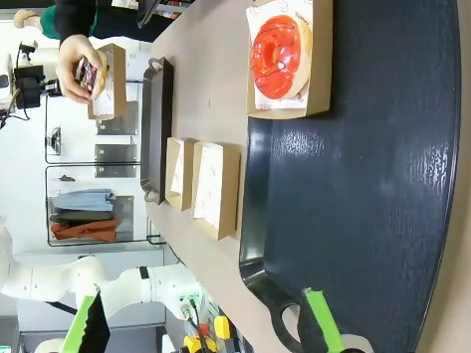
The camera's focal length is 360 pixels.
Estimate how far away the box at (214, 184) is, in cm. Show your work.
Actual size ≈ 15.1 cm
Edge pixels: (211, 236), (218, 144)
Size in pixels = √((218 − 211)² + (236 − 144)²) = 92 px
Distance = focal length × actual size / size in pixels = 360 × 15.1 / 92 = 59.1 cm
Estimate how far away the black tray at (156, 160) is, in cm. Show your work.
Actual size ≈ 40.4 cm
Edge pixels: (153, 201), (159, 60)
Size in pixels = √((159 − 153)² + (201 − 60)²) = 141 px
Distance = focal length × actual size / size in pixels = 360 × 40.4 / 141 = 103.1 cm
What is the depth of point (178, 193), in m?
0.825
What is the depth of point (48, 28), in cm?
276.6
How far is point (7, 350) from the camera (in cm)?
412.8
